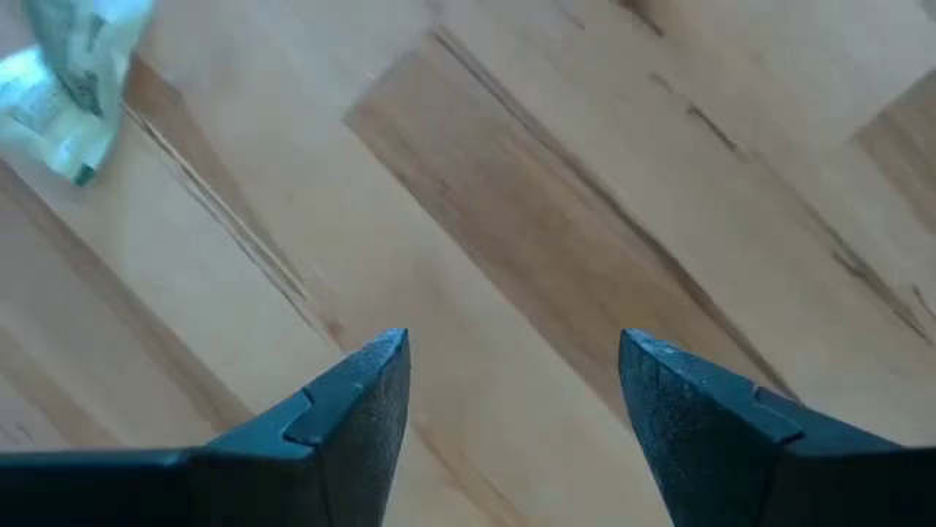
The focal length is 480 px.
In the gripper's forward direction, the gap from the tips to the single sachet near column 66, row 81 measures 0.051 meters.
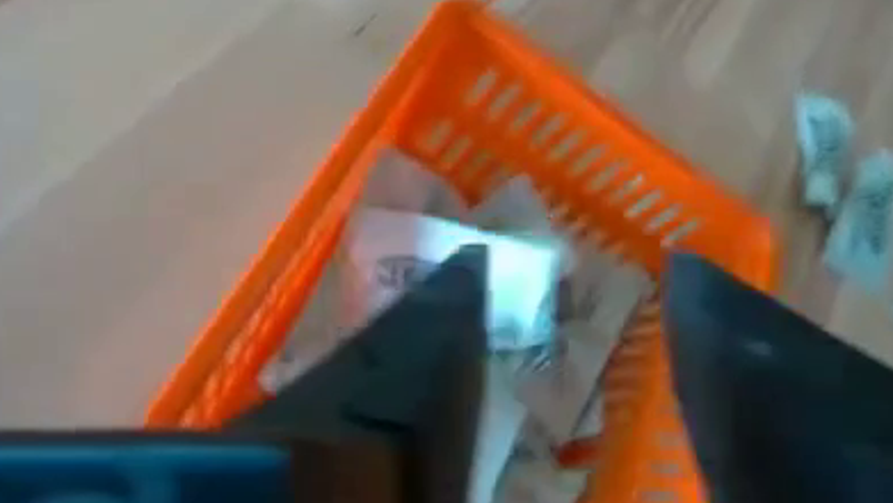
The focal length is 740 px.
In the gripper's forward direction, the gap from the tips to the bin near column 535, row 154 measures 0.098 meters.
